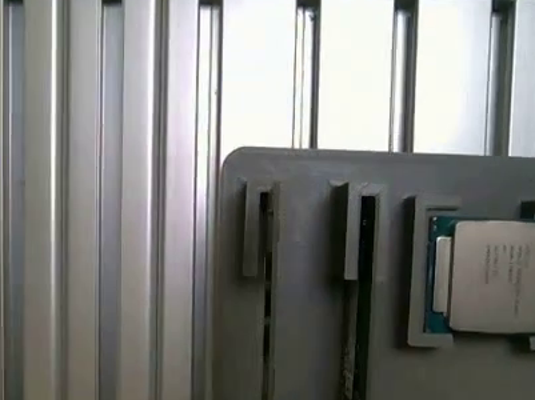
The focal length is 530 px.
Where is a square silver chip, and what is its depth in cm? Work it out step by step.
Position in the image: (503, 256)
Opposite edges: (497, 332), (503, 221)
Span in the image = √((503 - 497)² + (332 - 221)²) = 111 px
Real span ≈ 4.1 cm
Depth = focal length × real span / span in the image = 530 × 4.1 / 111 = 19.6 cm
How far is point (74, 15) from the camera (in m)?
0.213
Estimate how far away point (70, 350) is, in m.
0.219
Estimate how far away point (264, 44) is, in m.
0.213
